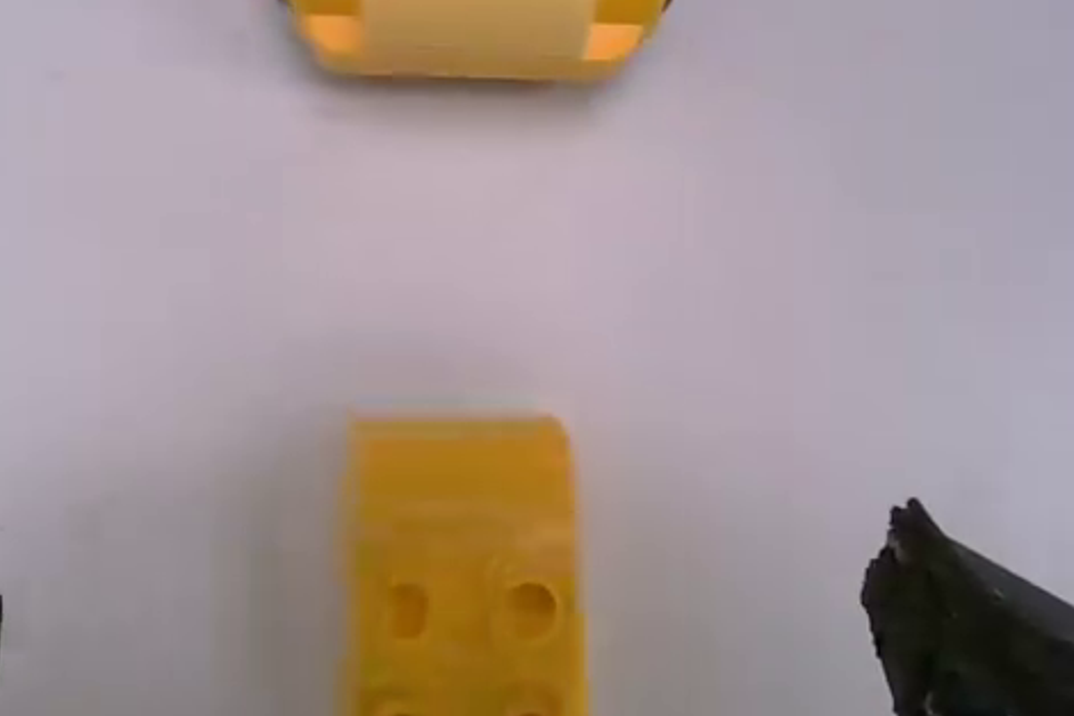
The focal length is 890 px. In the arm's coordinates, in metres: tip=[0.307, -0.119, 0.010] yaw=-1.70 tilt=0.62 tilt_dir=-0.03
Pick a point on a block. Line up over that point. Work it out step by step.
Block: at (468, 614)
Spot straight below the gripper: (428, 547)
Error right in the image: about 0.005 m
Error up in the image: about -0.008 m
Image right, in the arm's axes = (cos(yaw), sin(yaw)) = (cos(-1.70), sin(-1.70)) = (-0.129, -0.992)
Image up, in the arm's axes = (-sin(yaw), cos(yaw)) = (0.992, -0.129)
Move = error right * image right + error up * image up = 0.005 * (-0.129, -0.992) + (-0.008) * (0.992, -0.129) = (-0.009, -0.004) m
Target = tip + move = (0.307, -0.119) + (-0.009, -0.004) = (0.298, -0.123) m
Length of the move = sqrt((-0.009)^2 + (-0.004)^2) = 0.010 m
Lined up already (within 0.02 m)? 0.010 < 0.02, so yes
